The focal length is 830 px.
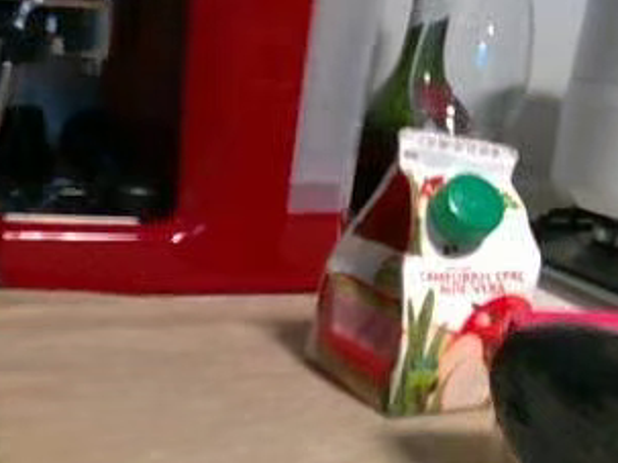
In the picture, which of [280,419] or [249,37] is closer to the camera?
[280,419]

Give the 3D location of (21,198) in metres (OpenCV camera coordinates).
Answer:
(-0.177, -0.020, 0.496)

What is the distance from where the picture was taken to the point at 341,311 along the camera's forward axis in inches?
15.11

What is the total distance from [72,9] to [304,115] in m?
0.153

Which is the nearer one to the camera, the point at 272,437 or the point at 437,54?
the point at 272,437

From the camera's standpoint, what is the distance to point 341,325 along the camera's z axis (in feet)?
1.254

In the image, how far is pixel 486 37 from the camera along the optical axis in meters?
0.587

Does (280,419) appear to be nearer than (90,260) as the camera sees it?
Yes

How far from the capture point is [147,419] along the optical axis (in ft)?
1.043

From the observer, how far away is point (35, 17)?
1.430 ft

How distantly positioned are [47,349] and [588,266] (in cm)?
41.5

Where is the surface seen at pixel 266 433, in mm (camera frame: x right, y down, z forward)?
(-17, 79, 323)

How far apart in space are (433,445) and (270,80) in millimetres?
228

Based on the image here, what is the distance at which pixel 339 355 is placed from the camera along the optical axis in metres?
0.382

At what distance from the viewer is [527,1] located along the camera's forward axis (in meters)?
0.580

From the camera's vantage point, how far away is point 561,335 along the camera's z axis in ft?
0.316

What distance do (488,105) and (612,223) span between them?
15.2 cm

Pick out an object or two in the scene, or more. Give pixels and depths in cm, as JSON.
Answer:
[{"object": "small carton", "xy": [433, 300], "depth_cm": 35.7}, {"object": "red coffee machine", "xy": [164, 29], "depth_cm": 48.1}]
